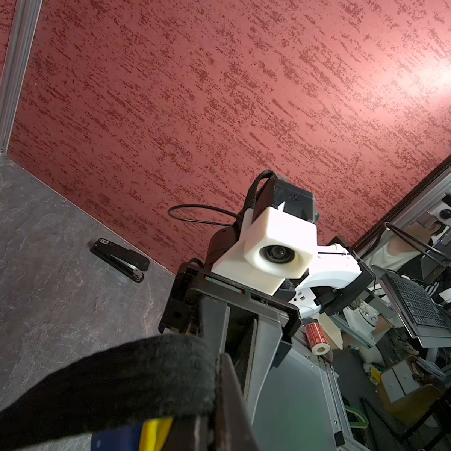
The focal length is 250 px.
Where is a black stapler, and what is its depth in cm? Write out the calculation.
Pixel: (124, 259)
Endpoints: (97, 240), (143, 271)
Size in pixels = √((143 - 97)² + (271 - 240)²) = 55 px
Physical size ≈ 13.9 cm
Depth = focal length · physical size / size in pixels = 250 · 13.9 / 55 = 63.2 cm
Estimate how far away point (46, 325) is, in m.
0.476
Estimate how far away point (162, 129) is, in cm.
67.4
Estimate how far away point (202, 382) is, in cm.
7.4
